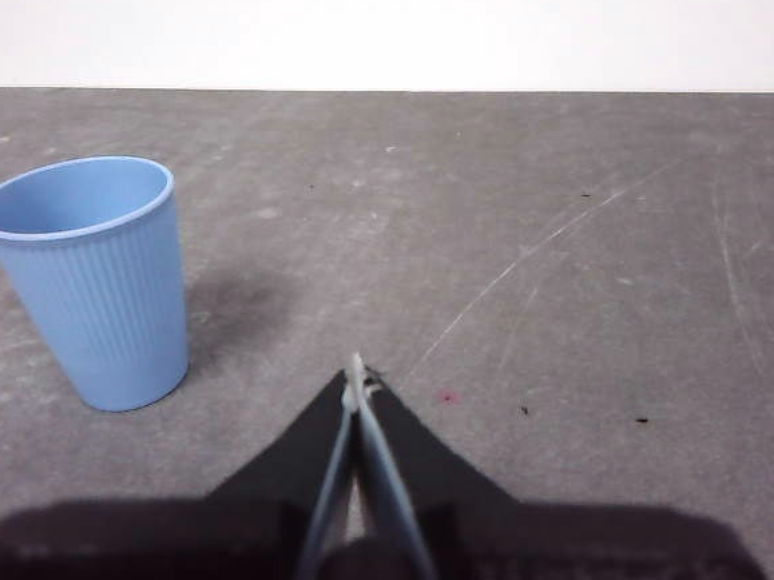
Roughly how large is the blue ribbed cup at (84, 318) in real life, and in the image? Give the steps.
True span ≈ 12.4 cm
Edges: (70, 160), (92, 405)
Apparent span = √((92 − 70)² + (405 − 160)²) = 246 px
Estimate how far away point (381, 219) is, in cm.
46.1
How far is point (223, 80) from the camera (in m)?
0.758
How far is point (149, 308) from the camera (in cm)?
27.5
